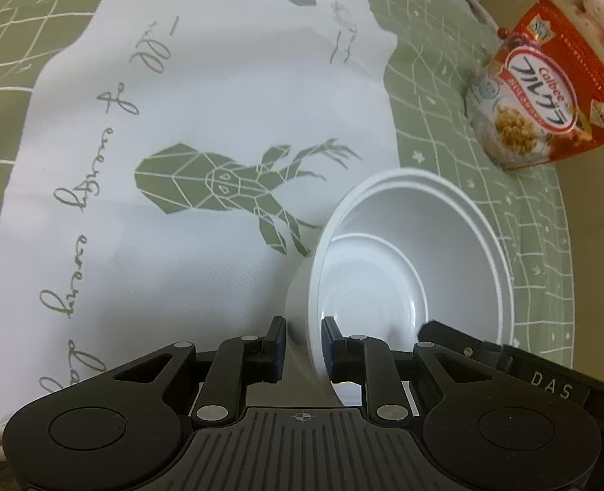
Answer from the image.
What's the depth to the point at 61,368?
12.1 centimetres
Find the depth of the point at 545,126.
30.0 centimetres
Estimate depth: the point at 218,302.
16.9 centimetres
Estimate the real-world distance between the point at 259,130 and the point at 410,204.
11.7 centimetres
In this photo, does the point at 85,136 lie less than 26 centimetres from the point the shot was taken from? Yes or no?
yes
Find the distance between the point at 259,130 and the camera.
20.6 centimetres
